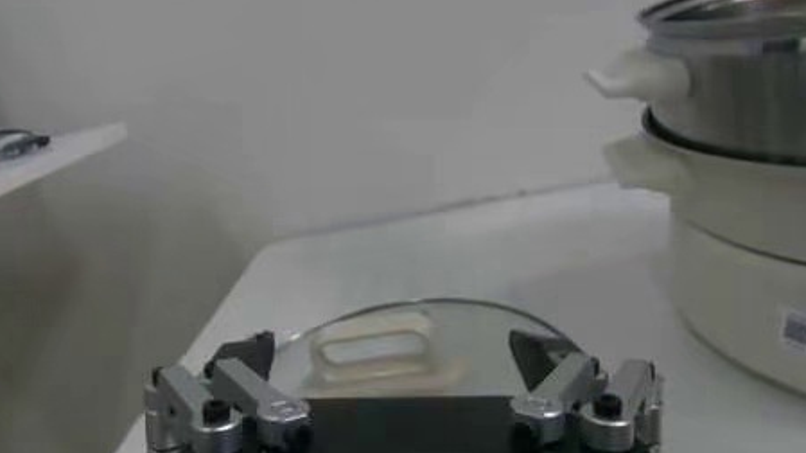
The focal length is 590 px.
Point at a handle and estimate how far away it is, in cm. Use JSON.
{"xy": [647, 76], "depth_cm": 34.2}
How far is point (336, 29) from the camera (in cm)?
70.7
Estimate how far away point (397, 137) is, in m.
0.739
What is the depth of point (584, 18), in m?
0.667
